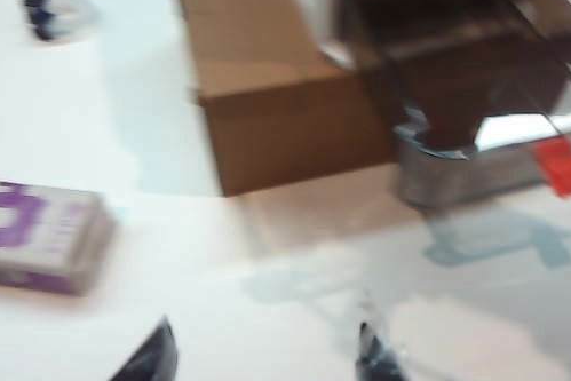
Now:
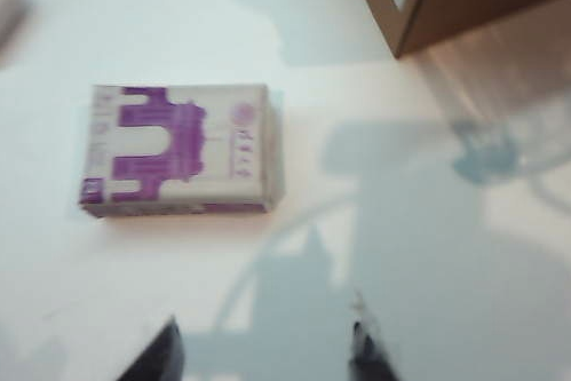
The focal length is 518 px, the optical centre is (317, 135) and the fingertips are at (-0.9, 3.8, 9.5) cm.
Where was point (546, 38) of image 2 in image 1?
[339, 198]
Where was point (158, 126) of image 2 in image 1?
[11, 209]
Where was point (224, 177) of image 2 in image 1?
[40, 251]
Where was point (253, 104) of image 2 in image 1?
[81, 203]
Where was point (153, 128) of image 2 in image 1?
[6, 210]
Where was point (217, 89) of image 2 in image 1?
[62, 191]
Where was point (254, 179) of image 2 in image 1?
[61, 256]
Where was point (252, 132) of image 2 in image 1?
[71, 222]
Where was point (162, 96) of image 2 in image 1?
[20, 189]
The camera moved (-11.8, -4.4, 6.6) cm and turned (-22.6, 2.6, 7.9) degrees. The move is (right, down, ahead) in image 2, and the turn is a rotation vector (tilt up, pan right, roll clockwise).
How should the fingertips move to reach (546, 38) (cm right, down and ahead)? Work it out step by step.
Match in image 1: (339, 198)
Lens distortion: small
With the camera's turn undone = (339, 198) rotated by (22.6, -2.6, -7.9) degrees = (310, -12)
Parallax in x = 310 - 546 = -236 px
Pixels from centre = 310 - 317 = -7 px
Depth = (focal length × move right - pixels from centre × move ahead) / parallax = (518 × (-11.8) - (-7) × 6.6) / (-236) = (-6112.4 - (-46.2)) / (-236) = -6066.2 / (-236) = 25.7 cm
Right of the camera = (x - centre x) × depth / focal length = (546 - 317) × 25.7 / 518 = 11.4 cm
Down from the camera = (y - centre y) × depth / focal length = (38 - 135) × 25.7 / 518 = -4.8 cm
From the fingertips = (right, down, depth) - fingertips = (11.4, -4.8, 25.7) - (-0.9, 3.8, 9.5) = (12.3, -8.6, 16.2) cm
If I closed now, would that point be between the fingertips? no
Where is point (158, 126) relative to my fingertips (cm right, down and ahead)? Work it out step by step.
Match in image 1: (11, 209)
Lens distortion: small
With the camera's turn undone = (11, 209) rotated by (22.6, -2.6, -7.9) degrees = (-24, 47)
Parallax in x = -24 - 158 = -182 px
Pixels from centre = -24 - 317 = -341 px
Depth = (focal length × move right - pixels from centre × move ahead) / parallax = (518 × (-11.8) - (-341) × 6.6) / (-182) = (-6112.4 - (-2250.6)) / (-182) = -3861.8 / (-182) = 21.2 cm
Right of the camera = (x - centre x) × depth / focal length = (158 - 317) × 21.2 / 518 = -6.5 cm
Down from the camera = (y - centre y) × depth / focal length = (126 - 135) × 21.2 / 518 = -0.4 cm
From the fingertips = (right, down, depth) - fingertips = (-6.5, -0.4, 21.2) - (-0.9, 3.8, 9.5) = (-5.6, -4.2, 11.7) cm
If I closed now, would that point be between the fingertips? no
